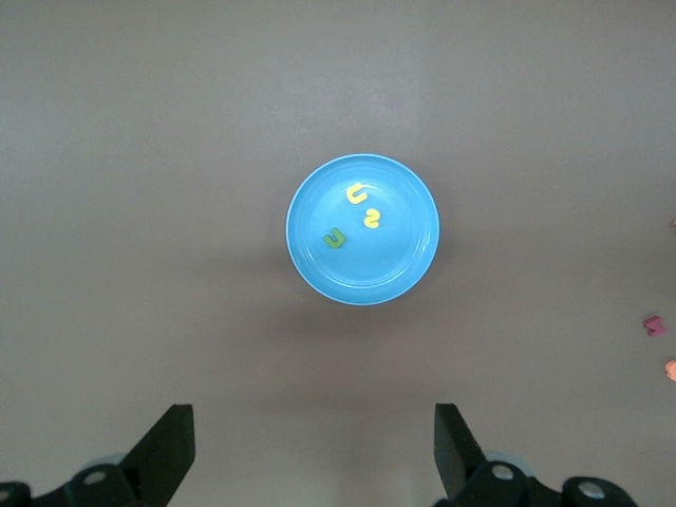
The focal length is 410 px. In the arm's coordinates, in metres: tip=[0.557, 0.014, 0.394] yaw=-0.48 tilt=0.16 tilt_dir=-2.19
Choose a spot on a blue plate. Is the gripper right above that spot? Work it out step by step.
Blue plate: pixel (362, 219)
Going straight down, the gripper lands at: (339, 233)
Gap right in the image ≈ 0.031 m
Gap up in the image ≈ 0.018 m
Image right, in the arm's axes = (cos(yaw), sin(yaw)) = (cos(-0.48), sin(-0.48)) = (0.887, -0.462)
Image up, in the arm's axes = (-sin(yaw), cos(yaw)) = (0.462, 0.887)
Move = gap right × image right + gap up × image up = 0.031 × (0.887, -0.462) + 0.018 × (0.462, 0.887) = (0.036, 0.002) m
Target = tip + move = (0.557, 0.014) + (0.036, 0.002) = (0.593, 0.016) m
Distance to move = √(0.036² + 0.002²) = 0.036 m
Lined up (within 0.02 m)? 0.036 ≥ 0.02, so no
